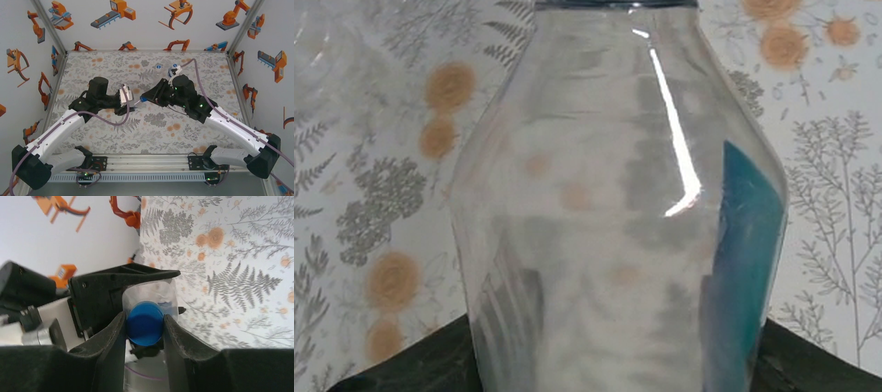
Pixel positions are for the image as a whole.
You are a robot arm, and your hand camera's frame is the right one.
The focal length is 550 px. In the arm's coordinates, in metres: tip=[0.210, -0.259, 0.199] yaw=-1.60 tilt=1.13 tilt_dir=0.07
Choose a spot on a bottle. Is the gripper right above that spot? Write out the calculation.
Bottle: pixel (622, 297)
Where the gripper would land: (621, 283)
Error right in the image ≈ 0.016 m
Error up in the image ≈ -0.011 m
Image right, in the arm's axes = (cos(yaw), sin(yaw)) = (cos(-1.60), sin(-1.60)) = (-0.029, -1.000)
Image up, in the arm's axes = (-sin(yaw), cos(yaw)) = (1.000, -0.029)
Move = error right × image right + error up × image up = 0.016 × (-0.029, -1.000) + (-0.011) × (1.000, -0.029) = (-0.011, -0.016) m
Goal = tip + move = (0.210, -0.259) + (-0.011, -0.016) = (0.199, -0.275) m
Distance to move = √((-0.011)² + (-0.016)²) = 0.019 m
Lined up (within 0.02 m)? 0.019 < 0.02, so yes
